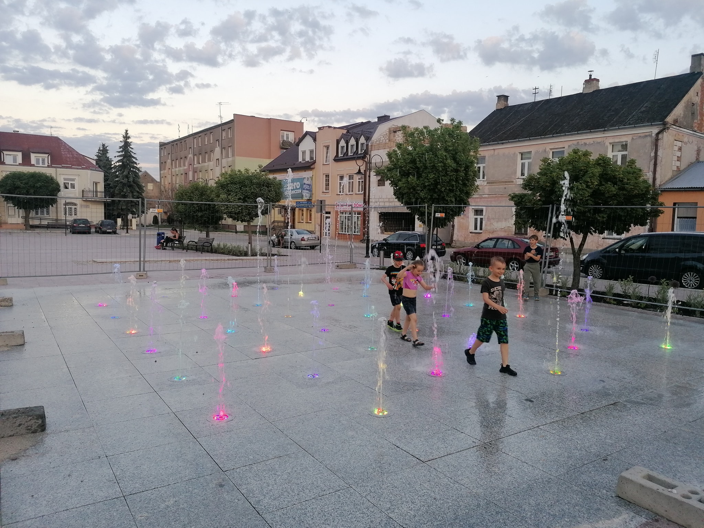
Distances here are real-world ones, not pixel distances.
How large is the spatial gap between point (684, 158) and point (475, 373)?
26.5 metres

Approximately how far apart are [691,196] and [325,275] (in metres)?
19.2

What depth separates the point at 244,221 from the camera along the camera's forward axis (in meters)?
29.3

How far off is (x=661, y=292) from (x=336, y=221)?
104 ft

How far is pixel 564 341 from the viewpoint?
849 cm

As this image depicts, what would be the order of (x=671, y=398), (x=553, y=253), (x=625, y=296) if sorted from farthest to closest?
(x=553, y=253), (x=625, y=296), (x=671, y=398)

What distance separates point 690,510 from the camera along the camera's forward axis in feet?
10.8

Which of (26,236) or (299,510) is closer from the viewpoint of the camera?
(299,510)

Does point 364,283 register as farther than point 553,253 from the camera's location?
No

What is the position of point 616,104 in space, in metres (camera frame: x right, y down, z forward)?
(14.90, -8.97, 28.22)

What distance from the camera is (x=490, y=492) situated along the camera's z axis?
147 inches

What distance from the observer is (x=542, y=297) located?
44.0 ft

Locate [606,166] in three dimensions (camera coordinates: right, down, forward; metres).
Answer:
(6.72, -2.56, 13.23)

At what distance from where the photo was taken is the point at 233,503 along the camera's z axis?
3.50 m

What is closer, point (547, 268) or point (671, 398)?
point (671, 398)

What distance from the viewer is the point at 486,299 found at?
654 centimetres

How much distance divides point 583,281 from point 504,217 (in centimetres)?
1674

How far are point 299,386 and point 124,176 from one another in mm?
61496

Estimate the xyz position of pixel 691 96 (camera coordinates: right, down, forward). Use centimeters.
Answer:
(1787, -884, 2641)

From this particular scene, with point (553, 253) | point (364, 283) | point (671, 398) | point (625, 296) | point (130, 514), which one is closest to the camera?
point (130, 514)

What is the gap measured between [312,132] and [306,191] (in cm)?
577

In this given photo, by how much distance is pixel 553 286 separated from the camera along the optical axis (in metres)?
14.1

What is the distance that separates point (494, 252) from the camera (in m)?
19.5
